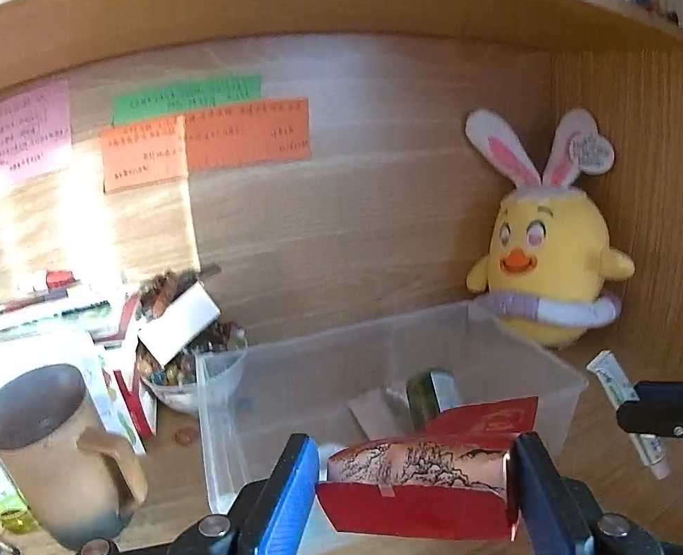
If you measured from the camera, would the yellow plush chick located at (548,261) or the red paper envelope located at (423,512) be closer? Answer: red paper envelope
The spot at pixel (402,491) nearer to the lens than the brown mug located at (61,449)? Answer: Yes.
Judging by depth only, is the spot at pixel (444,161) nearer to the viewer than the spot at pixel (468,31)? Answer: No.
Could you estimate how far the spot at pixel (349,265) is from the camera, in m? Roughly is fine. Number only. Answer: 0.48
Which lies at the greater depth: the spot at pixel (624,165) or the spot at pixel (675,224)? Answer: spot at pixel (624,165)
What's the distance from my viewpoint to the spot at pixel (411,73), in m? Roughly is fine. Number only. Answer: 0.43
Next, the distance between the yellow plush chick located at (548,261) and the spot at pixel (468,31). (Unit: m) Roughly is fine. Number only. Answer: 0.26
